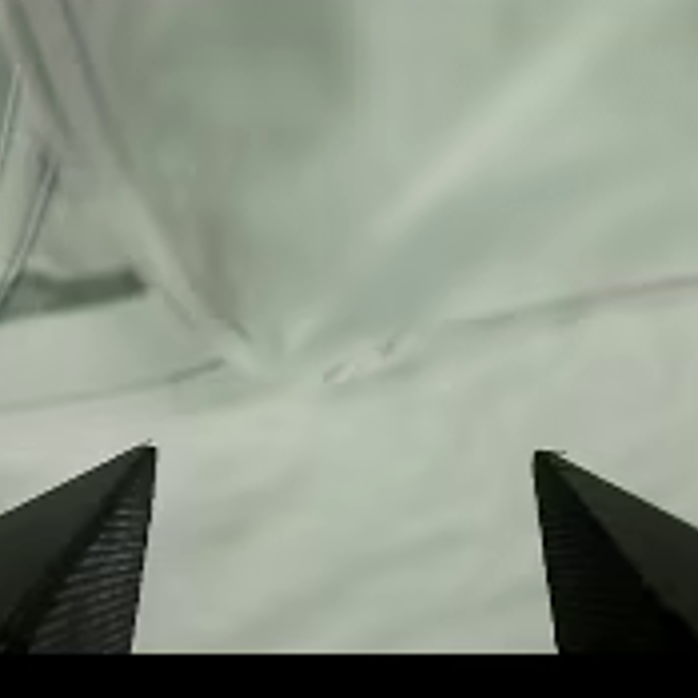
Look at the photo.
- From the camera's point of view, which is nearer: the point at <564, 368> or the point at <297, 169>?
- The point at <297, 169> is nearer.
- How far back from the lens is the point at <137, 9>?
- 18.1 cm.
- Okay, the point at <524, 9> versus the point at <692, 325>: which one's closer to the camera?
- Should be the point at <524, 9>.
